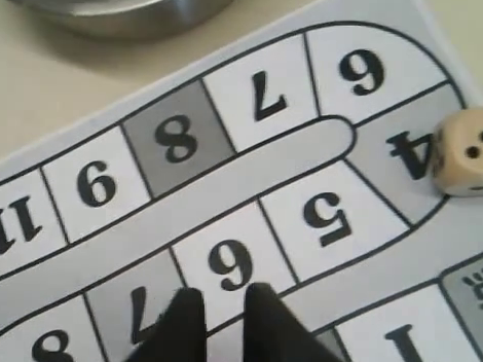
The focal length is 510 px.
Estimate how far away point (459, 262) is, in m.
0.218
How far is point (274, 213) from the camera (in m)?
0.238
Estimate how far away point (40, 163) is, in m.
0.267
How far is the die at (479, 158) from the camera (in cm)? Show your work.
Physical span ≈ 3.6 cm
Endpoints: (479, 107), (479, 194)
Span in pixels = 194 - 107 = 87 px
Distance = focal length · physical span / span in pixels = 510 · 3.6 / 87 = 21.1 cm
